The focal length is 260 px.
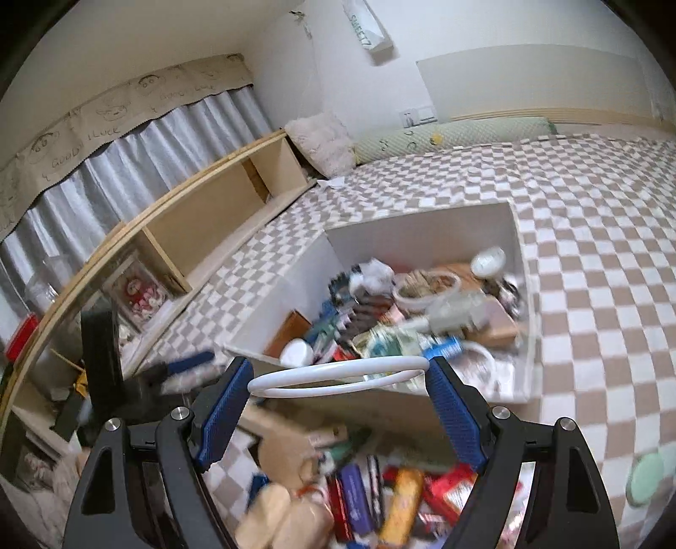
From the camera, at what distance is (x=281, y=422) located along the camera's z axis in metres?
0.287

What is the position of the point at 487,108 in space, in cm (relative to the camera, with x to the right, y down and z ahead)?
(61.3, -76.1, 76.3)

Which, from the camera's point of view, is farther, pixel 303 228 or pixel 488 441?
pixel 303 228

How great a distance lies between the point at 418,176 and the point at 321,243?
0.536 m

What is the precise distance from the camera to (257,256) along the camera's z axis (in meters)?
0.734

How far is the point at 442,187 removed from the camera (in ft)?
2.031

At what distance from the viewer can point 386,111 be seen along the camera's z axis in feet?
3.249

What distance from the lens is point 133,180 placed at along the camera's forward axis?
0.701m

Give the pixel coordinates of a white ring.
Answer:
(338, 374)

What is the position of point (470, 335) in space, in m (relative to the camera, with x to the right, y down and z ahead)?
(0.125, 0.044, 0.227)

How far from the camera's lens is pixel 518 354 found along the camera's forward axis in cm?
21.2

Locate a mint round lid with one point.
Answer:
(647, 473)

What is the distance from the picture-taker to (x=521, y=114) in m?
0.687

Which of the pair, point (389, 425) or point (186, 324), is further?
point (186, 324)

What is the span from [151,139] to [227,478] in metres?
1.195

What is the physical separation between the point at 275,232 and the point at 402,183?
1.450 feet

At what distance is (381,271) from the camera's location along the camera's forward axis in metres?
0.349

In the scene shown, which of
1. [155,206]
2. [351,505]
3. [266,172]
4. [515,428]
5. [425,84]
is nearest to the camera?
[515,428]

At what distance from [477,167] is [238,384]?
2.625 feet
